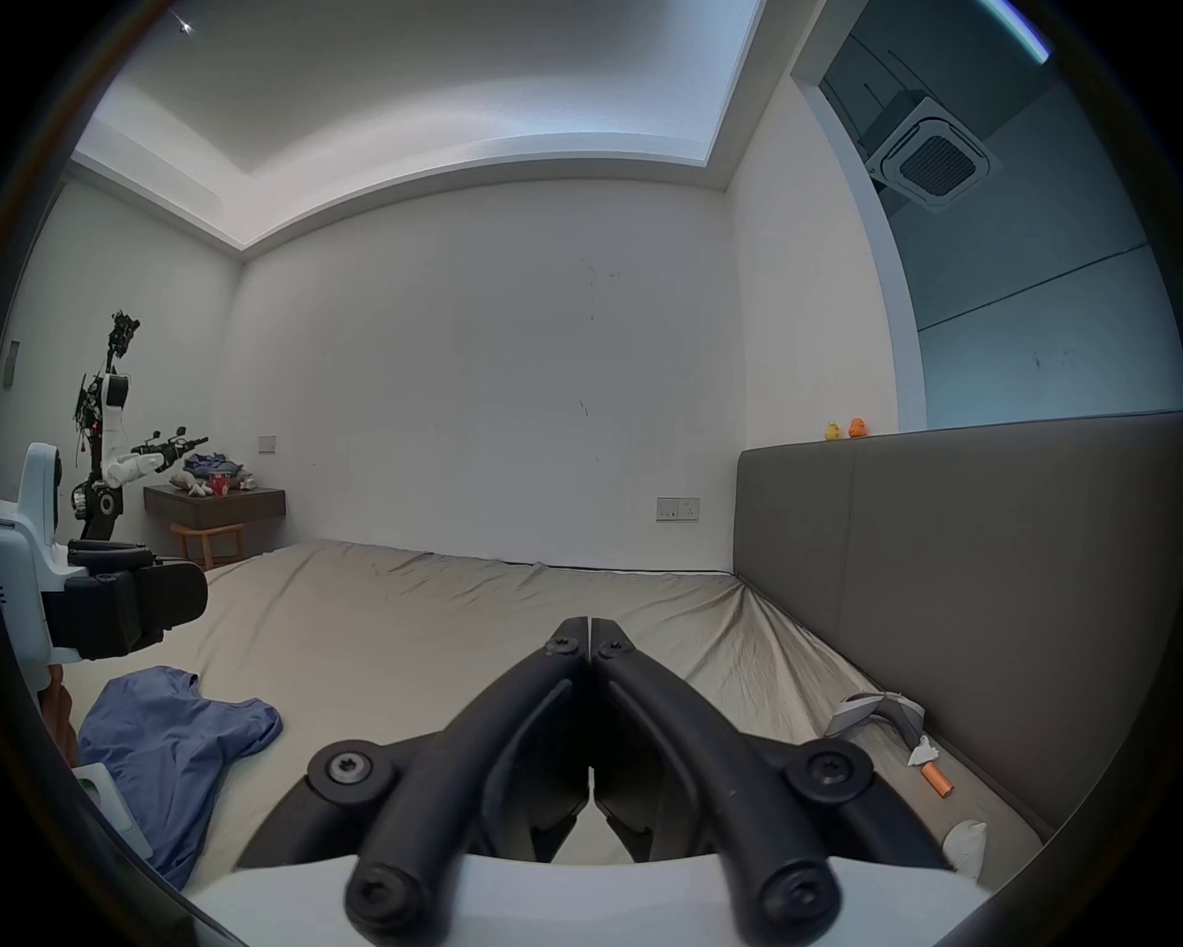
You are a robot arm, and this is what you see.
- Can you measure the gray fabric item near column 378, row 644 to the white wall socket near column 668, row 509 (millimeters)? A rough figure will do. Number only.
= 1122
